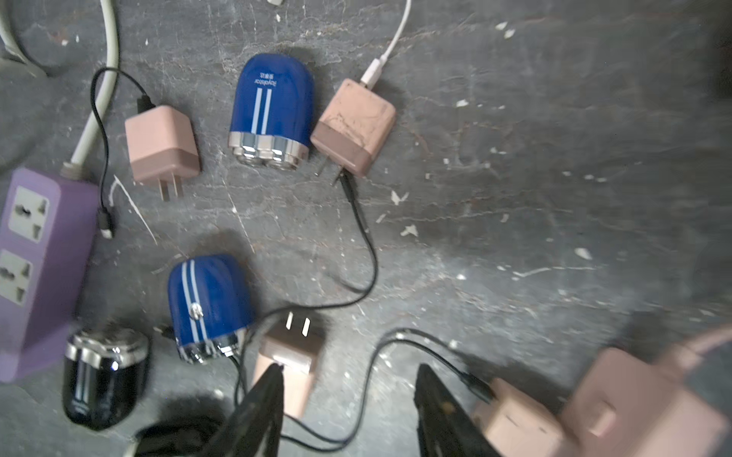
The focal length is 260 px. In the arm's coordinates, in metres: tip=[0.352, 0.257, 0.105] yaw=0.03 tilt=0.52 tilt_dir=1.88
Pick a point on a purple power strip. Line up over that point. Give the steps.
Purple power strip: at (59, 281)
Where the gripper would land: (374, 306)
Gap right in the picture ≈ -0.250 m
Gap up in the picture ≈ 0.012 m
Picture right, in the arm's axes = (cos(yaw), sin(yaw)) = (cos(0.03), sin(0.03)) = (1.000, 0.030)
Picture up, in the arm's axes = (-sin(yaw), cos(yaw)) = (-0.030, 1.000)
Move = gap right · picture right + gap up · picture up = -0.250 · (1.000, 0.030) + 0.012 · (-0.030, 1.000) = (-0.250, 0.005) m
Target = tip + move = (0.352, 0.257) + (-0.250, 0.005) = (0.102, 0.262) m
Length of the move = √((-0.250)² + 0.005²) = 0.250 m
Lined up before the move (within 0.02 m)? 0.250 ≥ 0.02, so no
